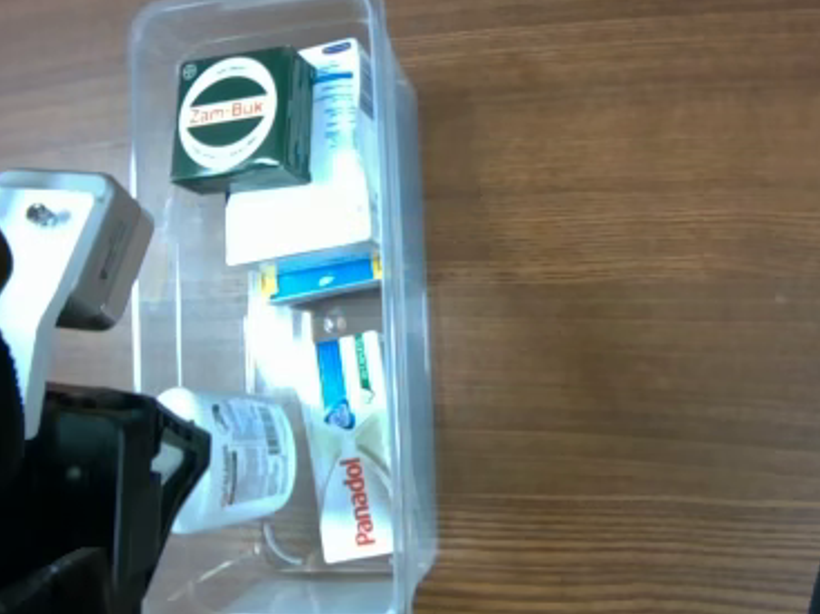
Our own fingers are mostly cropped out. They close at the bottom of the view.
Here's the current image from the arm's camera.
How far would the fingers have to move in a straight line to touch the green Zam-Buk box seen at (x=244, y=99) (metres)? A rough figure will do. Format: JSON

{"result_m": 0.31}

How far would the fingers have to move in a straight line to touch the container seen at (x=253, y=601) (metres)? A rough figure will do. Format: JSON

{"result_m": 0.33}

